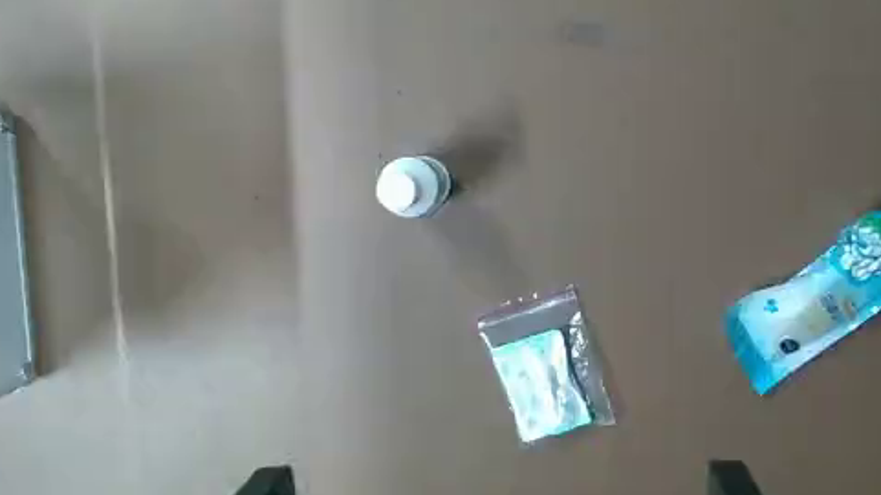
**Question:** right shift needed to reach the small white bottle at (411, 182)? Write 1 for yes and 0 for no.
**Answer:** 0

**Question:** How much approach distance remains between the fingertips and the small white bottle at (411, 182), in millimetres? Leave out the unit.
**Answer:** 369

